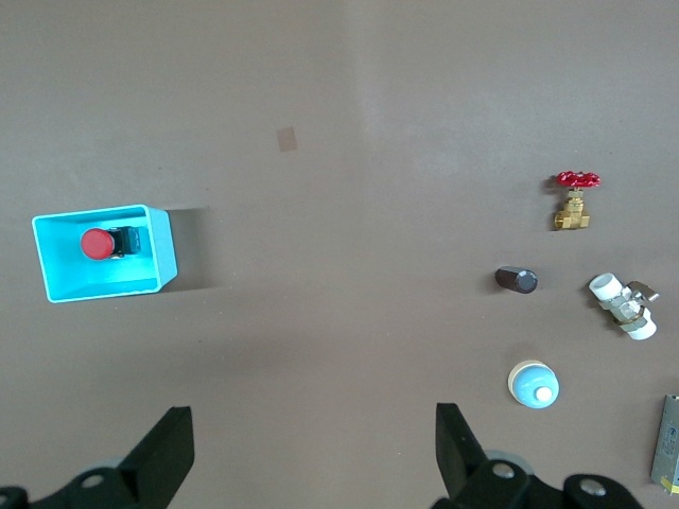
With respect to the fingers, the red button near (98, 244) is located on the left.
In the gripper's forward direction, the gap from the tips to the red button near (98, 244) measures 0.329m.
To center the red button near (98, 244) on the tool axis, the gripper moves 0.283m left and 0.051m up.
